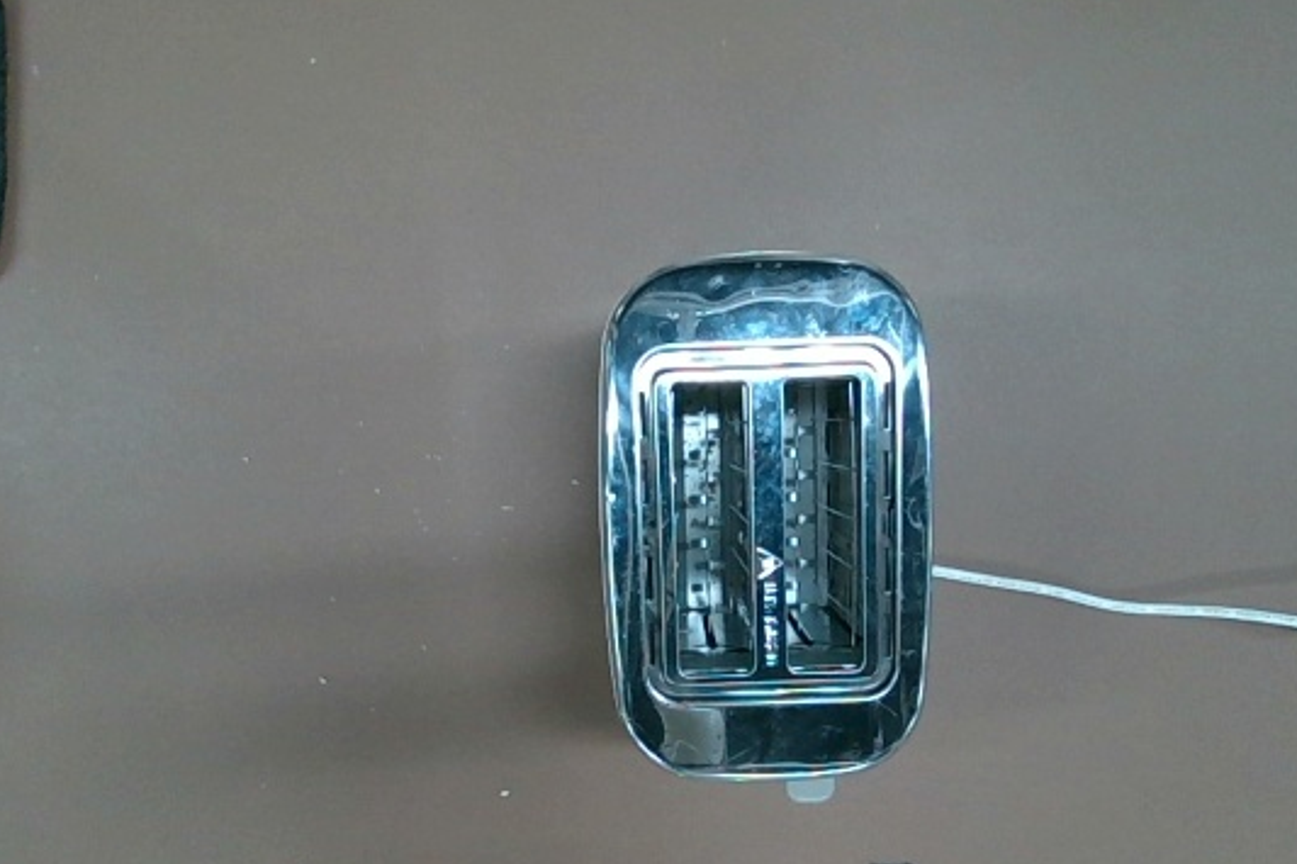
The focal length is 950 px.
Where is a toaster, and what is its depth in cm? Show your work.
Pixel: (765, 543)
Endpoints: (759, 255), (772, 776)
Size in the image = √((772 - 759)² + (776 - 255)²) = 521 px
True size ≈ 24.5 cm
Distance from the camera = focal length · true size / size in the image = 950 · 24.5 / 521 = 44.7 cm
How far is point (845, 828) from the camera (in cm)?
64.1
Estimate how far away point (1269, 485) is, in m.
0.61
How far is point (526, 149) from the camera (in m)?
0.59
